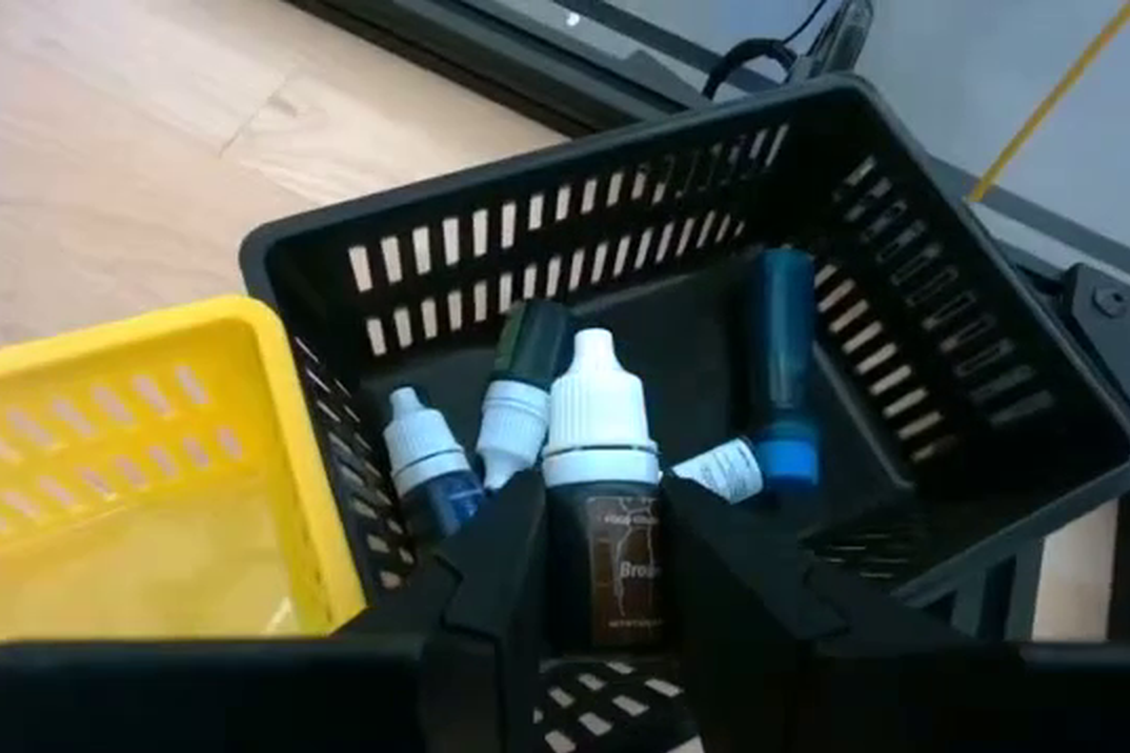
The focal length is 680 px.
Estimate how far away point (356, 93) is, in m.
0.216
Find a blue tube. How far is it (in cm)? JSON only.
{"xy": [783, 306], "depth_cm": 18.3}
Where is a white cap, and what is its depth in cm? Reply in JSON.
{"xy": [428, 455], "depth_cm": 15.1}
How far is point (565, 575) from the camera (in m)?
0.089
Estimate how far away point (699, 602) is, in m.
0.083
